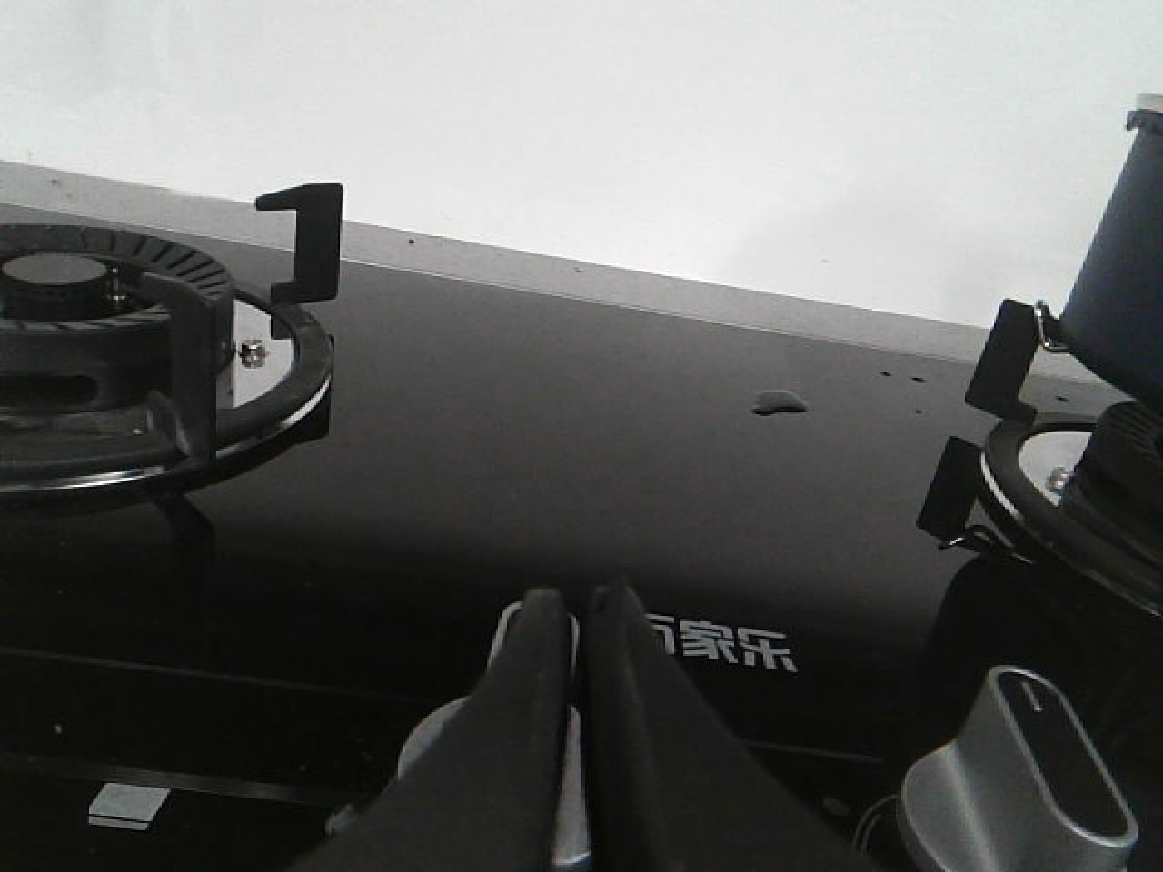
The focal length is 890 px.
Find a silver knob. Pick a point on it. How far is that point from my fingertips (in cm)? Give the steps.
Where the fingertips would meet: at (579, 654), depth ≈ 11.6 cm
Silver knob: at (1022, 785), depth ≈ 16.6 cm
Ahead = object depth - fingertip depth = 16.6 - 11.6 = 5.0 cm
Right of the fingertips ≈ 8.1 cm
Down from the fingertips ≈ 3.8 cm
Straight-line distance = √(ahead² + right² + down²) = √(5.0² + 8.1² + 3.8²) = 10.2 cm
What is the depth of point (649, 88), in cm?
52.3
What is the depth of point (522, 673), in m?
0.089
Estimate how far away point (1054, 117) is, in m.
0.536
